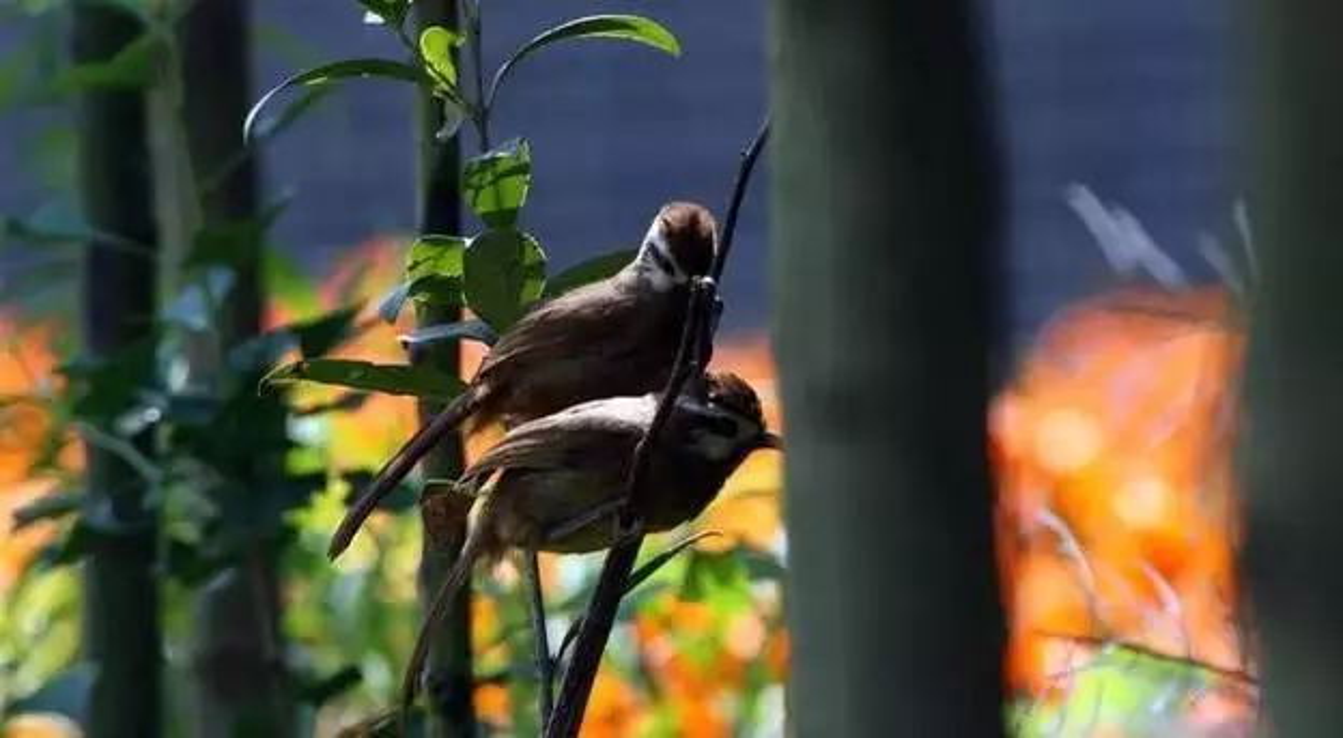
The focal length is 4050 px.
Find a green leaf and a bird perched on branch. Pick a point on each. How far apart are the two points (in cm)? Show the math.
Green leaf: pixel (369, 377), depth ≈ 175.5 cm
Bird perched on branch: pixel (573, 349), depth ≈ 174.6 cm
Difference in the image plane ≈ 9.0 cm
Depth difference = 175.5 - 174.6 = 0.9 cm
Straight-line distance = sqrt(difference in the image plane^2 + depth difference^2) = sqrt(9.0^2 + 0.9^2) = 9.0 cm
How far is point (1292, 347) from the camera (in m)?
1.307
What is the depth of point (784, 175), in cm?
146.1
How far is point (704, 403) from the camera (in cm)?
166.8
